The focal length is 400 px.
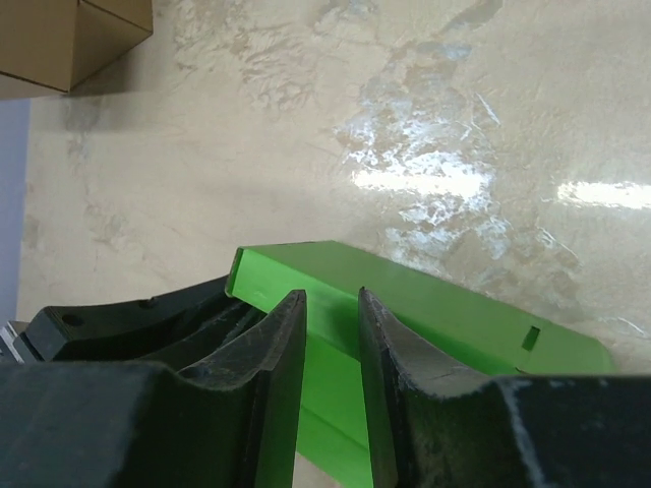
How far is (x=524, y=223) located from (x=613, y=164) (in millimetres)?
44

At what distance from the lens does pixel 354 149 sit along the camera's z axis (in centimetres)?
24.8

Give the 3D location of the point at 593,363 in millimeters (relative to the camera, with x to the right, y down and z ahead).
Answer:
(101, 44, 154)

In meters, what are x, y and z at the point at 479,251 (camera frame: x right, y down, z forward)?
(0.076, 0.001, 0.207)

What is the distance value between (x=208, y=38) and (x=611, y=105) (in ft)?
0.95

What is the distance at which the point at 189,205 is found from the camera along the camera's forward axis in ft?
1.10

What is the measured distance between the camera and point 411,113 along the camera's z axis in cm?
22.8

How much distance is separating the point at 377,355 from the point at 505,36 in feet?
0.62

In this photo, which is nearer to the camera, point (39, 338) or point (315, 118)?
point (39, 338)

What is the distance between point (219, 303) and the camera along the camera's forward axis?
19.8 cm

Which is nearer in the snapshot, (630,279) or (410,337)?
(410,337)

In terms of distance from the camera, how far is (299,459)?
0.891 feet

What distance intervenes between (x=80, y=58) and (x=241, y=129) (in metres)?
0.22

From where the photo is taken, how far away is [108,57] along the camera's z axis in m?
0.39

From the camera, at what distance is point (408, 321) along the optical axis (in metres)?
0.14

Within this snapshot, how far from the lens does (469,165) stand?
21.0 centimetres

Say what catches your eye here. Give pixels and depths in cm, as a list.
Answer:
- raised green wall [448,306]: 17.3 cm

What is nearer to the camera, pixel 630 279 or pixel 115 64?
pixel 630 279
